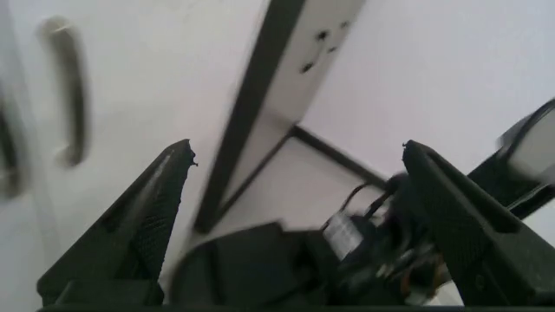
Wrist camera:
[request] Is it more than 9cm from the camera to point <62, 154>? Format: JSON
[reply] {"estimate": true}
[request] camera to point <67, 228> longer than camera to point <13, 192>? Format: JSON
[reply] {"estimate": true}
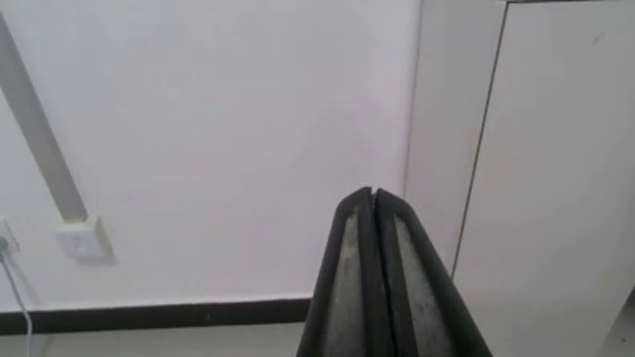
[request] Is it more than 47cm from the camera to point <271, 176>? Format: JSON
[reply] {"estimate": true}
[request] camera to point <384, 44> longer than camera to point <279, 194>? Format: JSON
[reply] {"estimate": false}
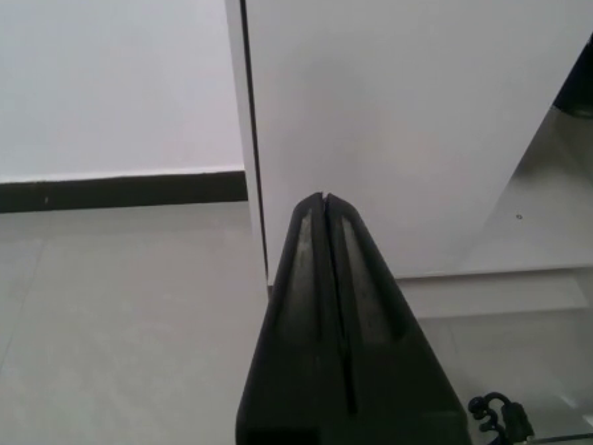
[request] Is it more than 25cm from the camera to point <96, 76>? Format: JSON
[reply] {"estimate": true}
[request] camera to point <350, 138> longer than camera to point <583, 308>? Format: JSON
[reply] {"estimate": false}
